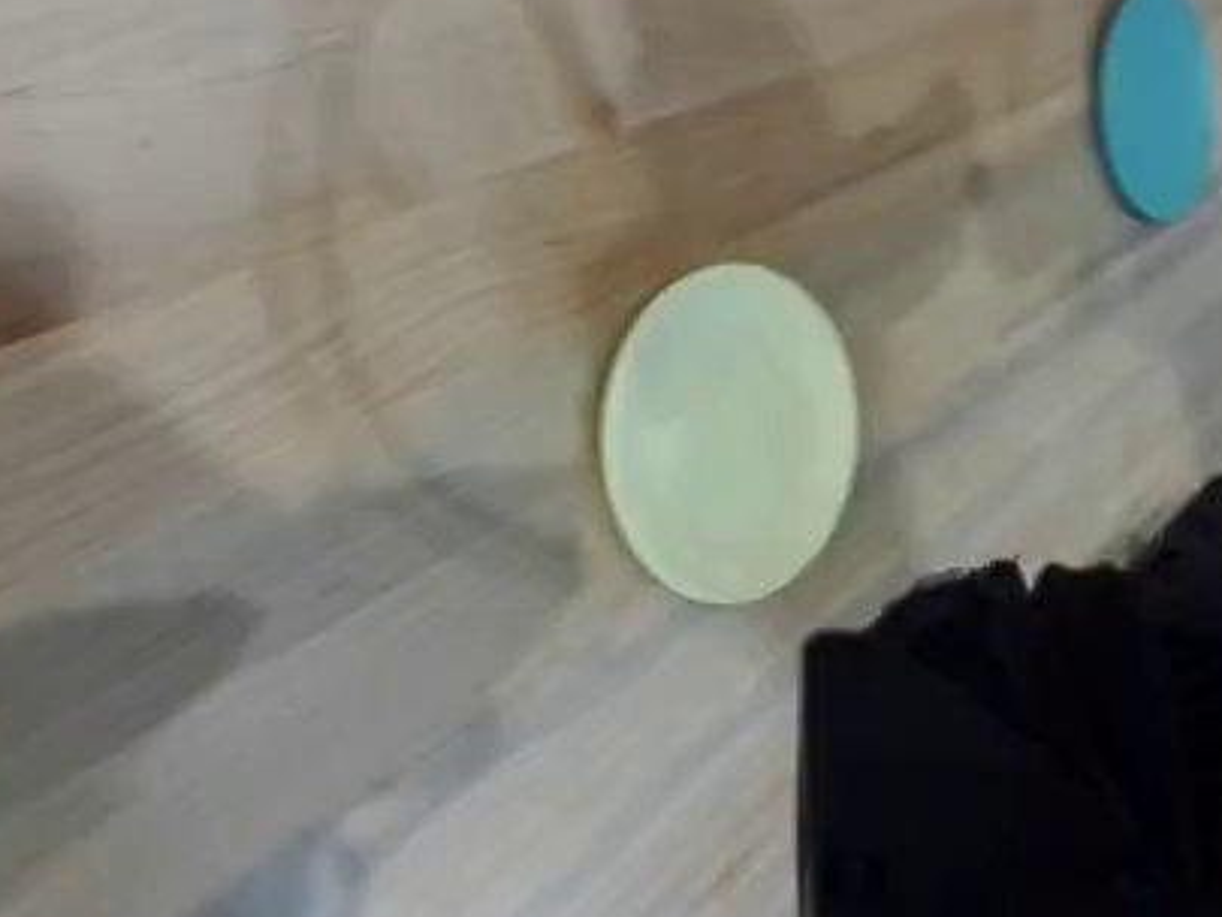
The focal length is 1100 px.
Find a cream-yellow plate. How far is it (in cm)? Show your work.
Location: (728, 393)
Opposite edges: (730, 266), (730, 601)
Apparent size = 601 − 266 = 335 px
Physical size ≈ 11.5 cm
Distance from the camera = focal length × physical size ÷ apparent size = 1100 × 11.5 ÷ 335 = 37.8 cm
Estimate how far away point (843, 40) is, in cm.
40.5
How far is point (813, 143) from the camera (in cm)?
39.8
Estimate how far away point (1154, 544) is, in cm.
59.9
